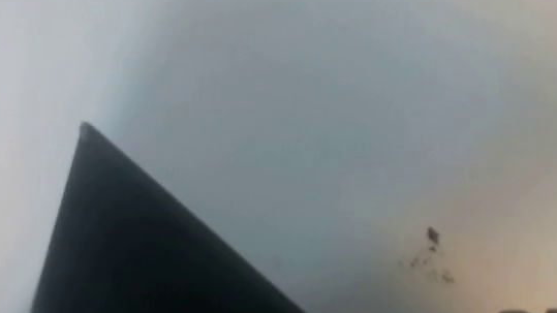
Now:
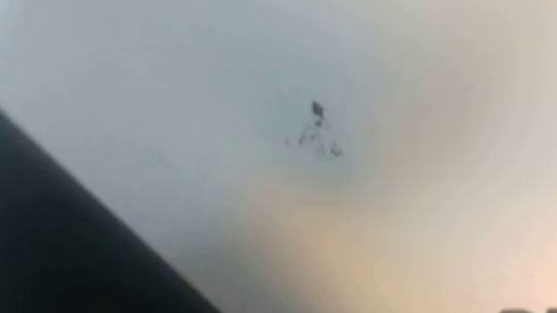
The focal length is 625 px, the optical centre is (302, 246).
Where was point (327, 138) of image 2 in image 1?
[439, 264]
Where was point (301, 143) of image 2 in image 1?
[414, 266]
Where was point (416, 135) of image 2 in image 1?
[533, 272]
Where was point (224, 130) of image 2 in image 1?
[340, 246]
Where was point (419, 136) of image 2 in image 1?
[535, 273]
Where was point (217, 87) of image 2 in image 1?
[338, 205]
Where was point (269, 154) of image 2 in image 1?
[381, 273]
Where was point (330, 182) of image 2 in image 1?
[439, 307]
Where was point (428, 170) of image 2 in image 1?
[543, 309]
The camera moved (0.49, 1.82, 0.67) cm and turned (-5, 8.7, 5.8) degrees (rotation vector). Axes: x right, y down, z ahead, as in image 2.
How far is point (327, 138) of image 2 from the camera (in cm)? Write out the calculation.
Same point in image 1: (439, 264)
Lens distortion: small
With the camera's turn undone = (439, 264) rotated by (5, -8.7, -5.8) degrees = (341, 201)
Parallax in y = 201 - 138 = 63 px
Pixels from centre = 201 - 246 = -45 px
Depth = (focal length * move down - pixels from centre * move ahead) / parallax = (625 * 1.82 - (-45) * 0.67) / 63 = (1137.5 - (-30.15)) / 63 = 1167.65 / 63 = 18.5 cm
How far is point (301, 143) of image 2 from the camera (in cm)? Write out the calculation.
Same point in image 1: (414, 266)
Lens distortion: small
With the camera's turn undone = (414, 266) rotated by (5, -8.7, -5.8) degrees = (317, 205)
Parallax in y = 205 - 143 = 62 px
Pixels from centre = 205 - 246 = -41 px
Depth = (focal length * move down - pixels from centre * move ahead) / parallax = (625 * 1.82 - (-41) * 0.67) / 62 = (1137.5 - (-27.47)) / 62 = 1164.97 / 62 = 18.8 cm
